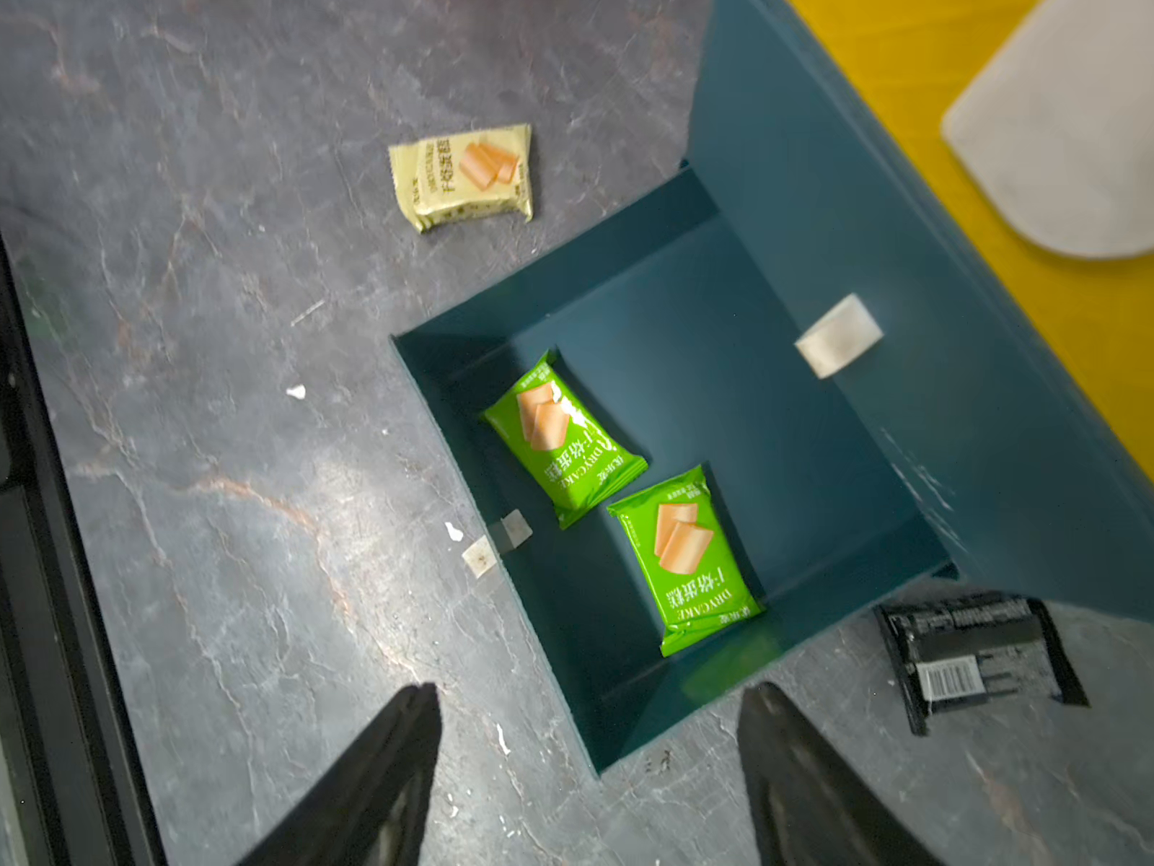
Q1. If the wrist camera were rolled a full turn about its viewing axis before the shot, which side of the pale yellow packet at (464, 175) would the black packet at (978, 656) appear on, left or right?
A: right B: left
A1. A: right

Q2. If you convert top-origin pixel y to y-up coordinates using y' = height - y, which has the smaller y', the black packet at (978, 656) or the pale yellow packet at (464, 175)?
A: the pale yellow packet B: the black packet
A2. B: the black packet

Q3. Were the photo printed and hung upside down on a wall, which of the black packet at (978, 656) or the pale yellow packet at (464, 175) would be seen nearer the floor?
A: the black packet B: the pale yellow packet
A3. B: the pale yellow packet

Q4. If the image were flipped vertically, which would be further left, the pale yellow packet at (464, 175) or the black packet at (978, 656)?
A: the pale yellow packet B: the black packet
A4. A: the pale yellow packet

